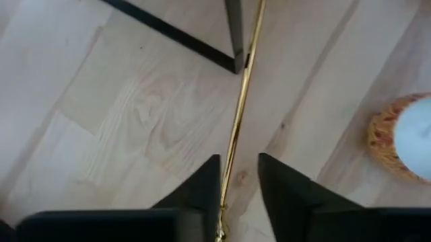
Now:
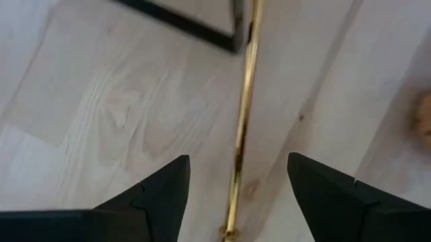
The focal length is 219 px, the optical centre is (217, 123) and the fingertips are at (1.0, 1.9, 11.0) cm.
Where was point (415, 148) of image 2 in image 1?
[365, 156]
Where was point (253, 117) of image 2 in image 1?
[244, 122]
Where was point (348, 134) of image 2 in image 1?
[317, 141]
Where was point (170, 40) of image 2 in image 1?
[187, 59]
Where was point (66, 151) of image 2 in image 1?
[100, 137]
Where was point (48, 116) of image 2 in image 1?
[89, 109]
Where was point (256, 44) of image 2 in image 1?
[251, 70]
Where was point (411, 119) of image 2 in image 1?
[363, 133]
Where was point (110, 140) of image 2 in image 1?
[135, 132]
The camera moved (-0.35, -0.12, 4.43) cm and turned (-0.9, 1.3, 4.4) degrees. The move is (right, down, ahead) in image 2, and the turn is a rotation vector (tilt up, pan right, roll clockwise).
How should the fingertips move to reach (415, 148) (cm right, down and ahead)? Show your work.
In image 1: (365, 156)
Lens distortion: small
Corrected for the turn = (365, 156) rotated by (0.9, -1.3, -4.4) degrees = (360, 141)
Parallax in x = 360 - 415 = -55 px
Pixels from centre = 360 - 217 = 143 px
Depth = (focal length × move right - pixels from centre × move ahead) / parallax = (219 × (-0.35) - 143 × 4.43) / (-55) = (-76.65 - 633.49) / (-55) = -710.14 / (-55) = 12.9 cm
Right of the camera ≈ 11.9 cm
Down from the camera ≈ 1.5 cm
From the fingertips = (right, down, depth) - fingertips = (11.9, 1.5, 12.9) - (1.0, 1.9, 11.0) = (10.9, -0.4, 1.9) cm
Between the fingers? no
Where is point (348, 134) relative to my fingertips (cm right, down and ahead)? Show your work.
In image 1: (317, 141)
Lens distortion: small
Corrected for the turn = (317, 141) rotated by (0.9, -1.3, -4.4) degrees = (312, 130)
Parallax in x = 312 - 348 = -36 px
Pixels from centre = 312 - 217 = 95 px
Depth = (focal length × move right - pixels from centre × move ahead) / parallax = (219 × (-0.35) - 95 × 4.43) / (-36) = (-76.65 - 420.85) / (-36) = -497.5 / (-36) = 13.8 cm
Right of the camera = (x - centre x) × depth / focal length = (348 - 217) × 13.8 / 219 = 8.3 cm
Down from the camera = (y - centre y) × depth / focal length = (134 - 123) × 13.8 / 219 = 0.7 cm
From the fingertips = (right, down, depth) - fingertips = (8.3, 0.7, 13.8) - (1.0, 1.9, 11.0) = (7.3, -1.2, 2.8) cm
Between the fingers? no
